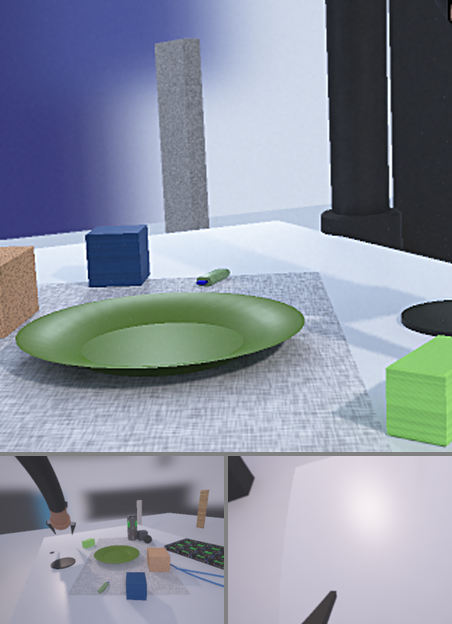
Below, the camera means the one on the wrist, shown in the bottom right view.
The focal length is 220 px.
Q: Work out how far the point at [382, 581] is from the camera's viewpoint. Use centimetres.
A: Approximately 21.9 centimetres.
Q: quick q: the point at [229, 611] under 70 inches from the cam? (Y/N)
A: Y
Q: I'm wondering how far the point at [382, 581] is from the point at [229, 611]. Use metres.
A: My estimate is 1.050 metres.
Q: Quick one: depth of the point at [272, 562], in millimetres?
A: That's 1084 millimetres.
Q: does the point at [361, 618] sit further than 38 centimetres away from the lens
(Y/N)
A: N
